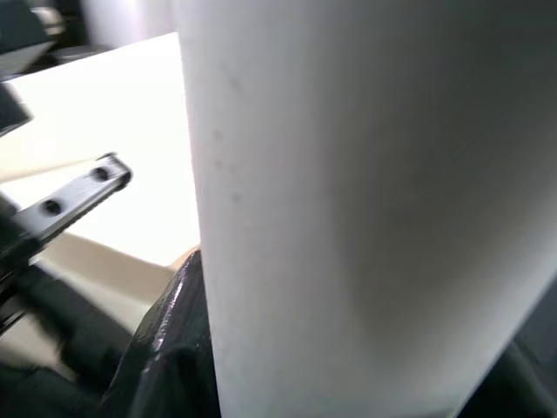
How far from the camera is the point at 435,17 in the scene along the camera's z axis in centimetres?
3.7

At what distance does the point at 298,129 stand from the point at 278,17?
0.044 ft

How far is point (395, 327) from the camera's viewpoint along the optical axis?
59 millimetres

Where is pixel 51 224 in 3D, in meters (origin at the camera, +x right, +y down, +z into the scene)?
(-0.085, 0.007, 0.131)

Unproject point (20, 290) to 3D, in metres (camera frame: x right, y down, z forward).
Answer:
(-0.092, 0.030, 0.124)

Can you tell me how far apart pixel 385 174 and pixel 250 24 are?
2.5 cm

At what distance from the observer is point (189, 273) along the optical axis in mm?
67

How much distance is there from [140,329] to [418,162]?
5.2cm

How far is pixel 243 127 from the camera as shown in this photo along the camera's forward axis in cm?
4.9

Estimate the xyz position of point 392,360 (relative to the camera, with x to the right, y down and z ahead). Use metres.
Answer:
(0.020, 0.028, 0.062)

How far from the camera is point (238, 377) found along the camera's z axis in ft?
0.201

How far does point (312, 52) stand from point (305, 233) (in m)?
0.025

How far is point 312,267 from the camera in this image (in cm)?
5.5

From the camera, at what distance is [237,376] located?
6.1 cm

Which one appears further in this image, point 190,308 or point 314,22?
point 190,308

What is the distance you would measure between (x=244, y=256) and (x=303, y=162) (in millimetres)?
19

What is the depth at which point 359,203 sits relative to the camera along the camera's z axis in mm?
49

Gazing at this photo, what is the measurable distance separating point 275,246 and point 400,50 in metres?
0.032

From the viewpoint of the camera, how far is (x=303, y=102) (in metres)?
0.045
